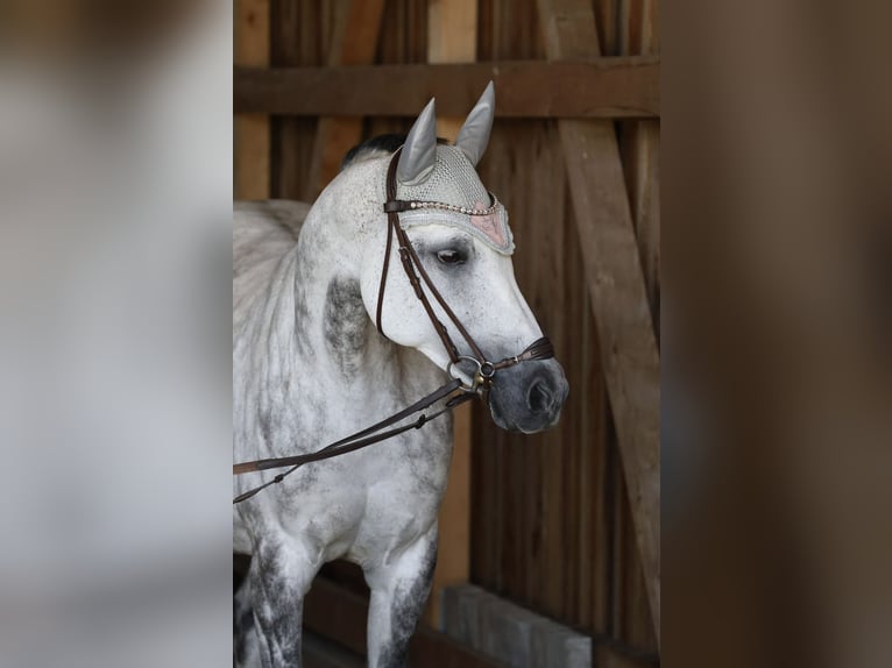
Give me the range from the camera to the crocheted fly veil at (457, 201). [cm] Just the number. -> 433.5
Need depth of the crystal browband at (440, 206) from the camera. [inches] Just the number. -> 170.1
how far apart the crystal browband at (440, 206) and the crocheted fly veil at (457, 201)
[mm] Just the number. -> 40
